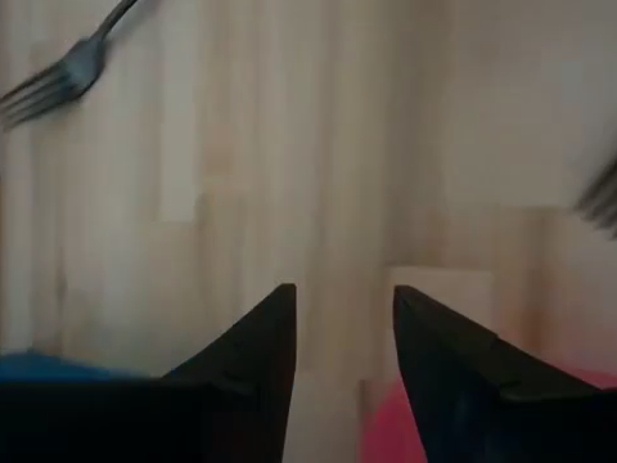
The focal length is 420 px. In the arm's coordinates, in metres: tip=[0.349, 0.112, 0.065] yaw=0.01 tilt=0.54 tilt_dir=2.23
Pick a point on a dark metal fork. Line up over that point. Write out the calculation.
Dark metal fork: pixel (62, 82)
Spot straight below the gripper: (401, 291)
Offset right in the image: about -0.181 m
Offset up in the image: about 0.114 m
Image right, in the arm's axes = (cos(yaw), sin(yaw)) = (cos(0.01), sin(0.01)) = (1.000, 0.010)
Image up, in the arm's axes = (-sin(yaw), cos(yaw)) = (-0.010, 1.000)
Move = offset right * image right + offset up * image up = -0.181 * (1.000, 0.010) + 0.114 * (-0.010, 1.000) = (-0.182, 0.112) m
Goal = tip + move = (0.349, 0.112) + (-0.182, 0.112) = (0.167, 0.224) m
Distance to move = sqrt((-0.182)^2 + 0.112^2) = 0.214 m
Lined up already (within 0.02 m)? 0.214 >= 0.02, so no
